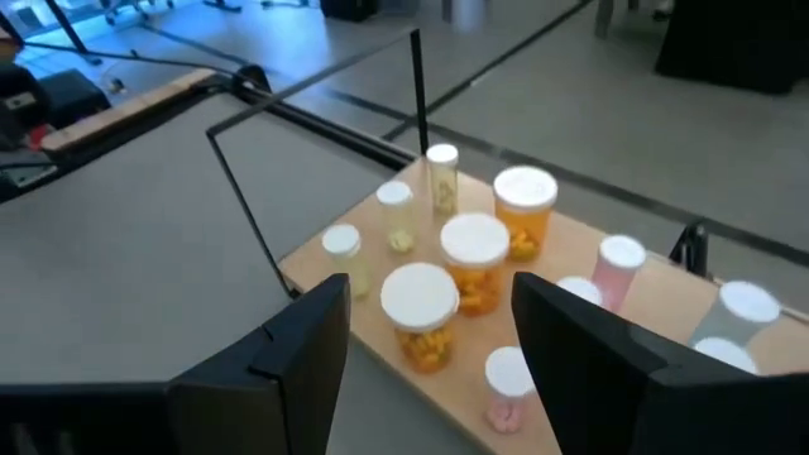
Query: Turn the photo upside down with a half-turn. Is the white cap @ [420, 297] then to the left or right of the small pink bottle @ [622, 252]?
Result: Right
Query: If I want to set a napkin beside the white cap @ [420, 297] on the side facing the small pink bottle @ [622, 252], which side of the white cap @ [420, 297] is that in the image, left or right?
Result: Right
